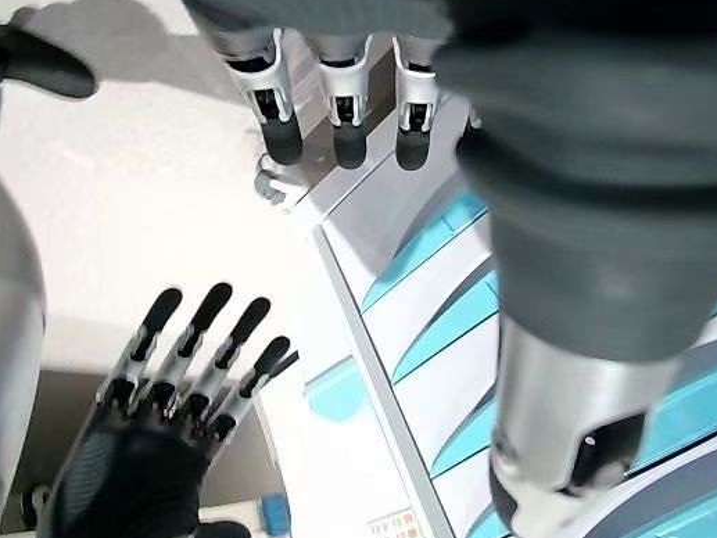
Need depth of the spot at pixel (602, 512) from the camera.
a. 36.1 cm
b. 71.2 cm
a.
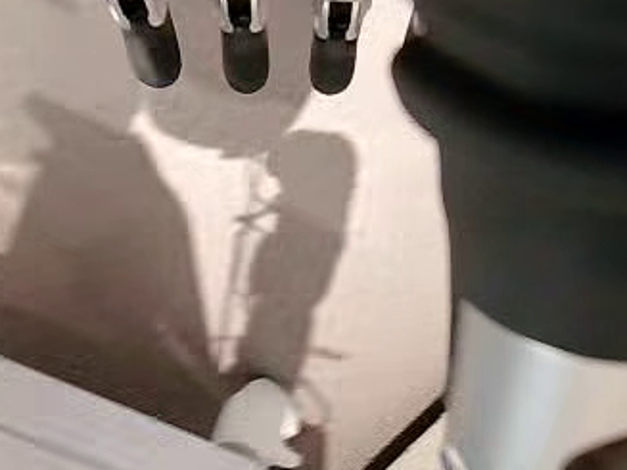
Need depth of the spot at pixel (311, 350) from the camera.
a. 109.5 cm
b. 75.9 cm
b.
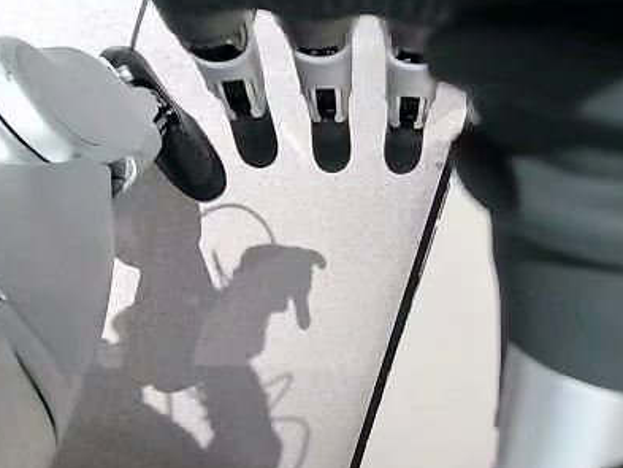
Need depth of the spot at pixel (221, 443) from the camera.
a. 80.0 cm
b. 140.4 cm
a.
